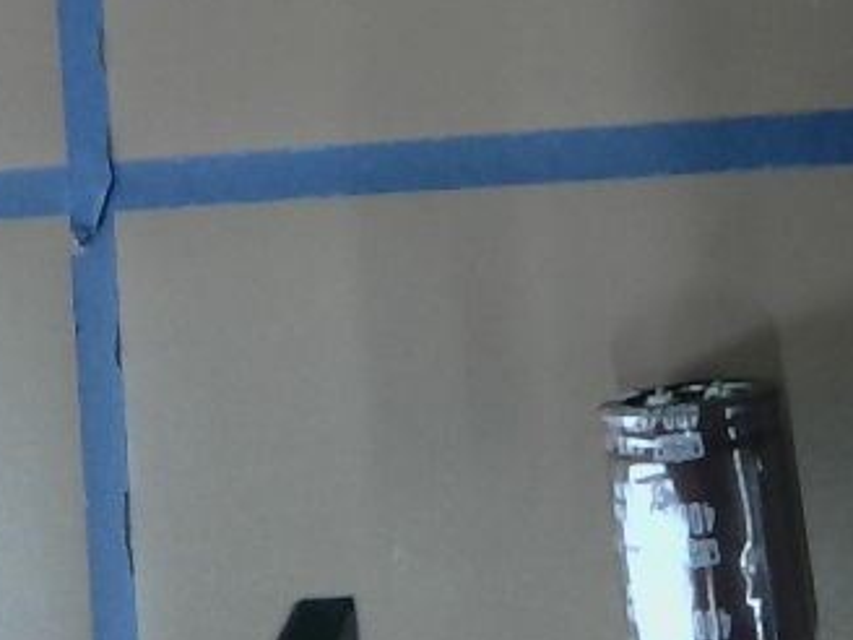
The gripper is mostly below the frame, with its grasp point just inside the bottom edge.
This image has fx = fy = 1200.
Lateral shift needed to align the end effector with the capacitor at <708, 513>? [millimeters] Use signs: + is left.
=> -5
Robot, how far up or down in your own frame do you need to shift to line up with the capacitor at <708, 513>? [millimeters] Count down as positive.
=> -7
